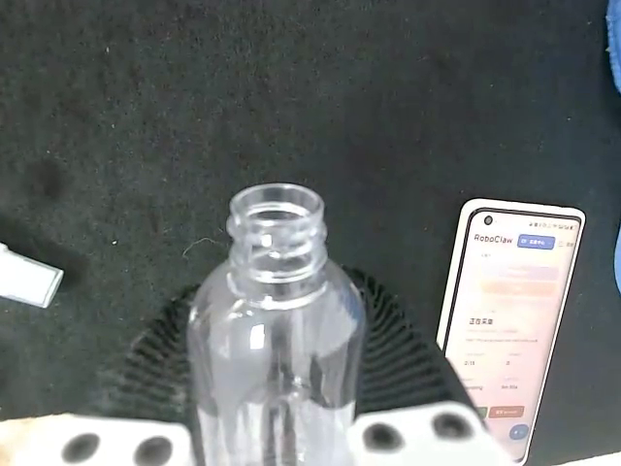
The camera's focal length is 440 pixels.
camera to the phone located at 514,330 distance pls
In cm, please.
25.6 cm

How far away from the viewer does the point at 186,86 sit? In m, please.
0.195 m

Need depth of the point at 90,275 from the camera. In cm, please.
19.9 cm

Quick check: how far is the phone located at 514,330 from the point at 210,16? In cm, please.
23.0 cm

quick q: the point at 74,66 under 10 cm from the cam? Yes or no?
no

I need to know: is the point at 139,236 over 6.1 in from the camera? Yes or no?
yes

